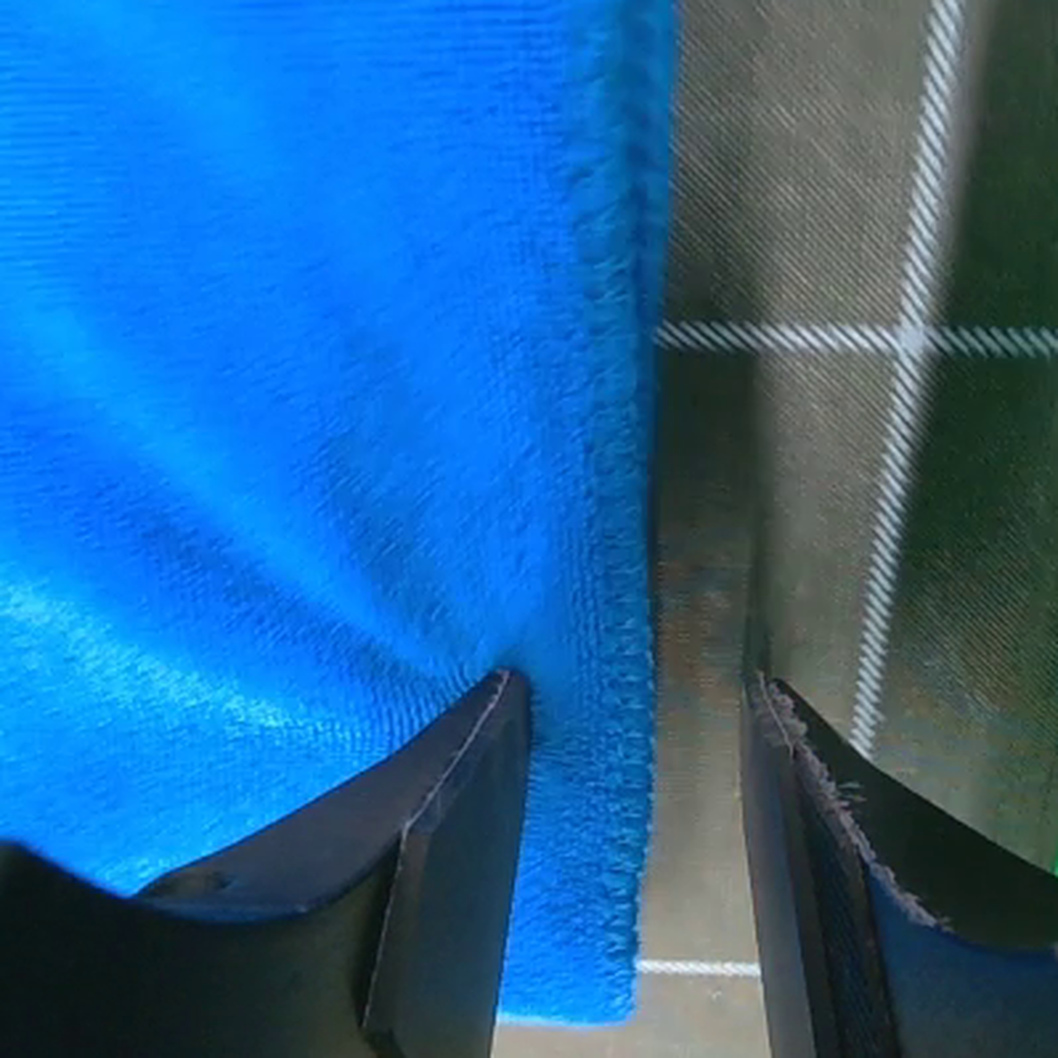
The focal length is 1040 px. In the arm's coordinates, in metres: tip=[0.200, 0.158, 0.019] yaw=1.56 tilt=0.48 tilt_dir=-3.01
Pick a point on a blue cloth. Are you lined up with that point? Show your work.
Blue cloth: at (232, 263)
Going straight down, the gripper lands at: (631, 704)
Gap right in the picture ≈ -0.050 m
Gap up in the picture ≈ 0.060 m
Picture right, in the arm's axes = (cos(yaw), sin(yaw)) = (cos(1.56), sin(1.56)) = (0.011, 1.000)
Picture up, in the arm's axes = (-sin(yaw), cos(yaw)) = (-1.000, 0.011)
Move = gap right × picture right + gap up × picture up = -0.050 × (0.011, 1.000) + 0.060 × (-1.000, 0.011) = (-0.061, -0.049) m
New position = tip + move = (0.200, 0.158) + (-0.061, -0.049) = (0.139, 0.109) m
Distance to move = √((-0.061)² + (-0.049)²) = 0.078 m
Lined up (within 0.02 m)? 0.078 ≥ 0.02, so no
